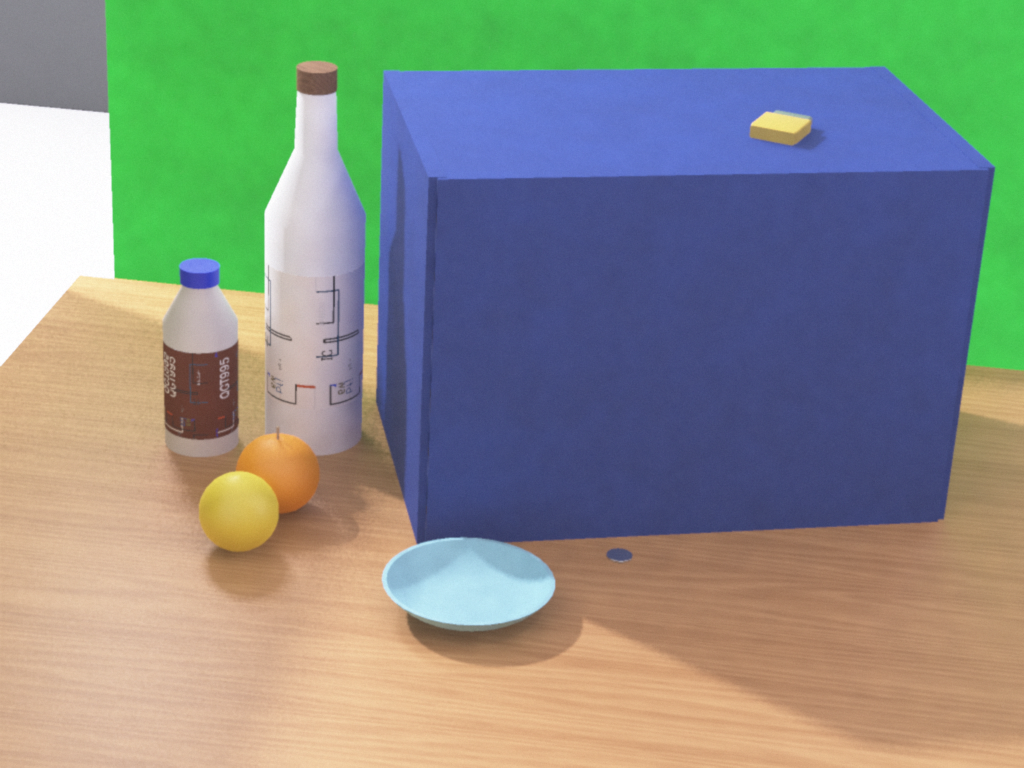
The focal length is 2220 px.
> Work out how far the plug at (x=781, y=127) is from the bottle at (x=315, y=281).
1.2 feet
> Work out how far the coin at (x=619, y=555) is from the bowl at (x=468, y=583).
0.4 feet
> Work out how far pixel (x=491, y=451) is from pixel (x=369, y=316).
1.4 feet
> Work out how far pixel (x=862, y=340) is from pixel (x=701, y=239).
0.5 feet
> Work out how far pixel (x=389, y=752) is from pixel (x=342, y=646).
0.4 feet
